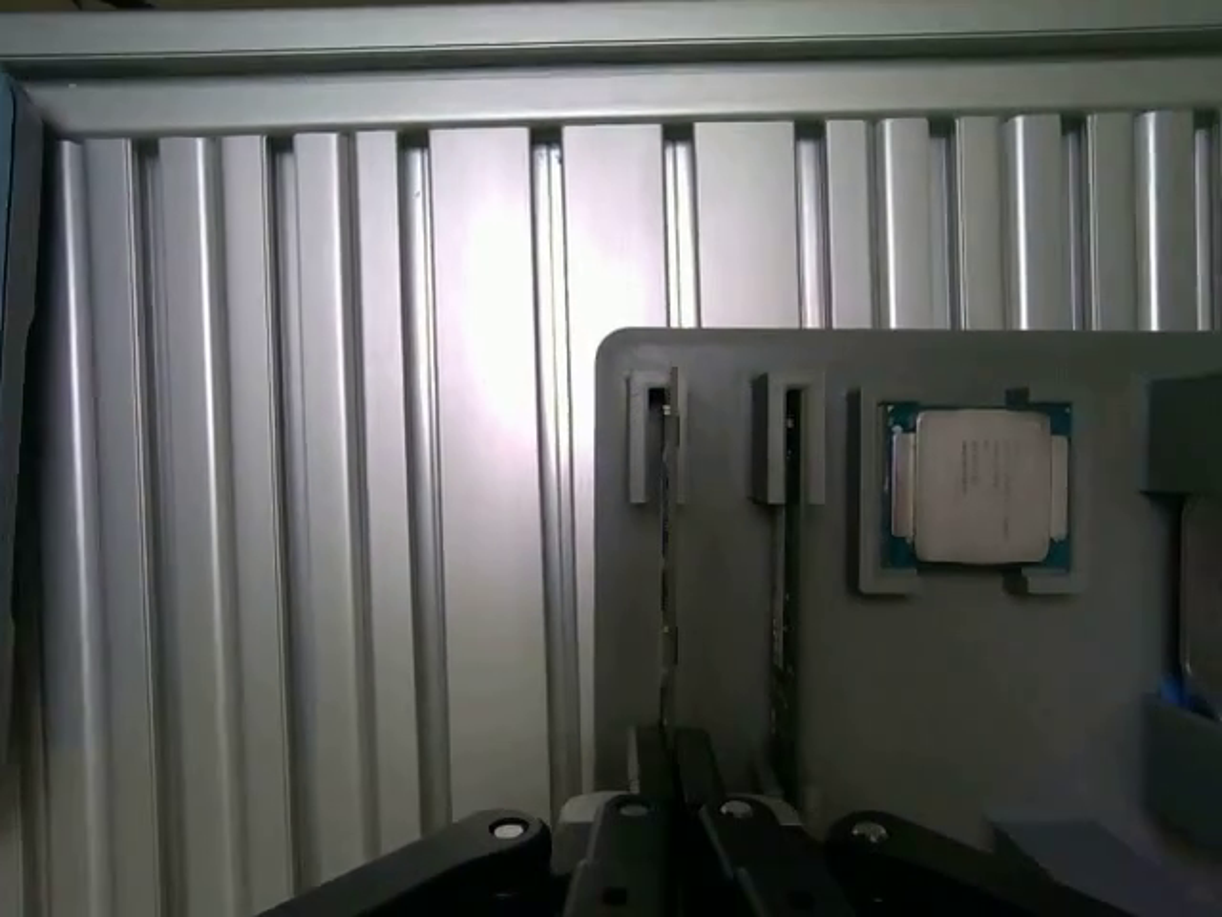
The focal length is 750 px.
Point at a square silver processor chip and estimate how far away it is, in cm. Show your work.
Location: (978, 472)
Edge pixels: (892, 487), (1068, 487)
Span in pixels = 1068 - 892 = 176 px
True span ≈ 4.9 cm
Distance from the camera = focal length * true span / span in pixels = 750 * 4.9 / 176 = 20.9 cm
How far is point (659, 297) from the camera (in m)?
0.225
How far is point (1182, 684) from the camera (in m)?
0.211
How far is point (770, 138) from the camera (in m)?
0.225
